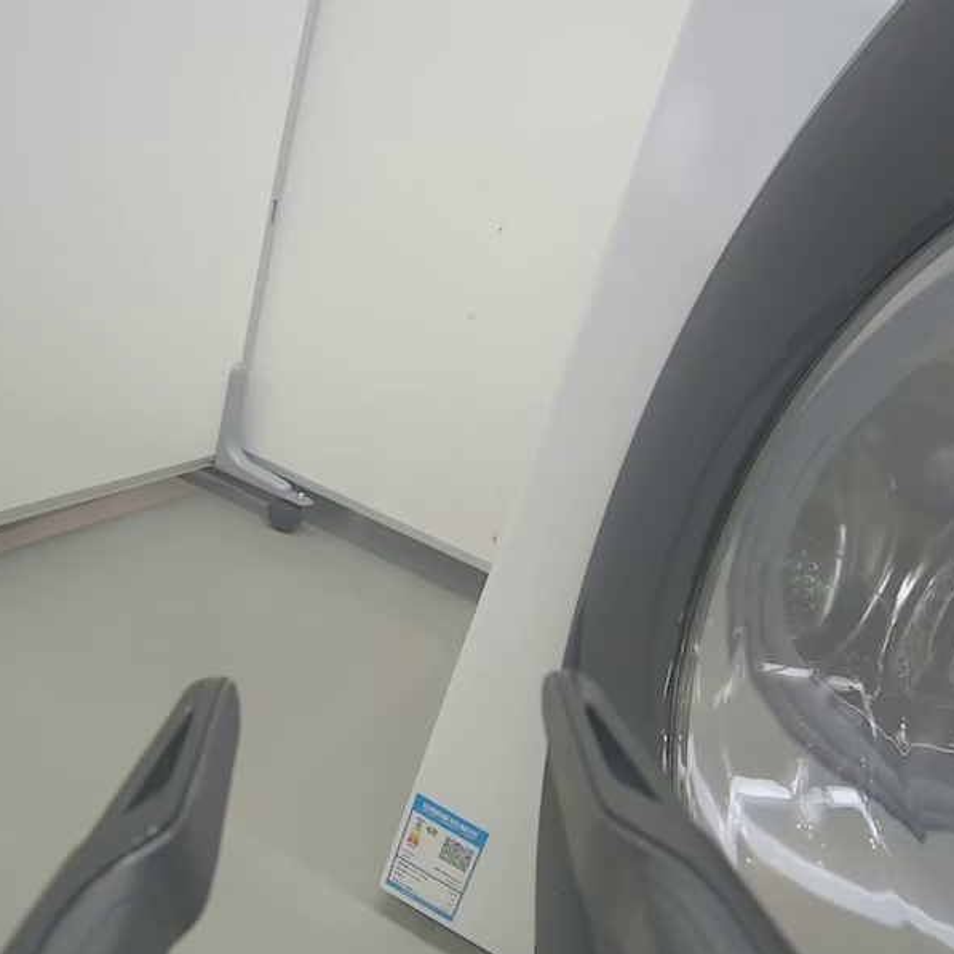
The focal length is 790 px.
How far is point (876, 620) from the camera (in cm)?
45.2
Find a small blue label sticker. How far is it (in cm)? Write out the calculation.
Position in the image: (440, 855)
Edge pixels: (396, 843), (471, 875)
Span in pixels = √((471 - 396)² + (875 - 843)²) = 82 px
Real span ≈ 6.1 cm
Distance = focal length × real span / span in pixels = 790 × 6.1 / 82 = 58.8 cm
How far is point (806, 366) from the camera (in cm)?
38.5
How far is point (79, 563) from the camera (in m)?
1.026
